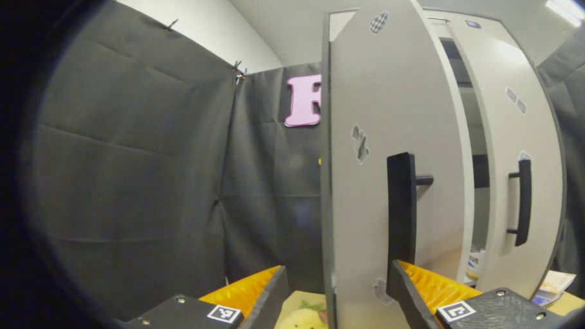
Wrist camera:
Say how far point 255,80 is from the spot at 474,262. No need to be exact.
142 centimeters

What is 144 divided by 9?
144 divided by 9 is 16.

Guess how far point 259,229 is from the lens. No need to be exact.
100 centimeters

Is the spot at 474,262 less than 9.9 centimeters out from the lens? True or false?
false

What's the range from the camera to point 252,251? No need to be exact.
98 centimeters

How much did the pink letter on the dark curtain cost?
I can't tell what the pink letter cost from the photo.

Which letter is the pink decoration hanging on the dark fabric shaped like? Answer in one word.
F

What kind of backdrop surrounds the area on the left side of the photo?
Dark fabric curtains

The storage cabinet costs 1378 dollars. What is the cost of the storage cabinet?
The storage cabinet costs 1378 dollars.

